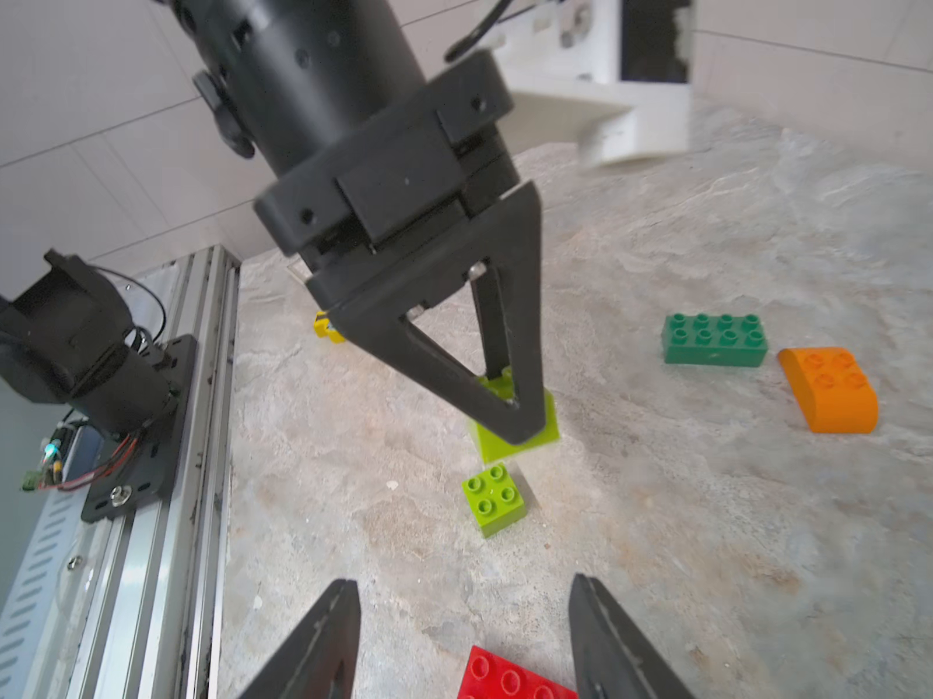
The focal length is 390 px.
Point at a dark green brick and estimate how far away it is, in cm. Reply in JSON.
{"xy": [726, 341], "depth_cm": 28.8}
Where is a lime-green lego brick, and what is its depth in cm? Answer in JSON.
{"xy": [497, 503], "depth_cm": 25.3}
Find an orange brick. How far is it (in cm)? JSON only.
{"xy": [835, 394], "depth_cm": 24.8}
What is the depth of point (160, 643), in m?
0.255
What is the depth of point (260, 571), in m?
0.276
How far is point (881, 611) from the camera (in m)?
0.195
